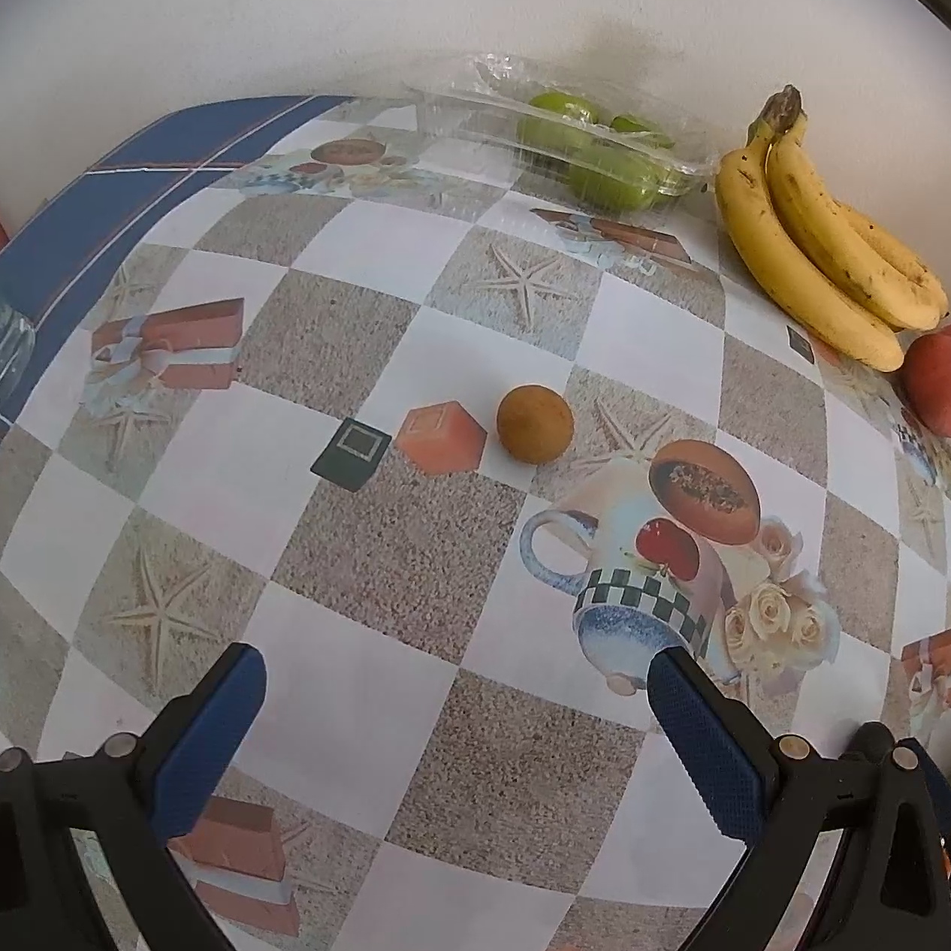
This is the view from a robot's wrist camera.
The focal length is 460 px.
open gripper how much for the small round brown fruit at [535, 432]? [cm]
around 2.5 centimetres
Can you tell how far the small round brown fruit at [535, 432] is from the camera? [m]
around 0.141 metres
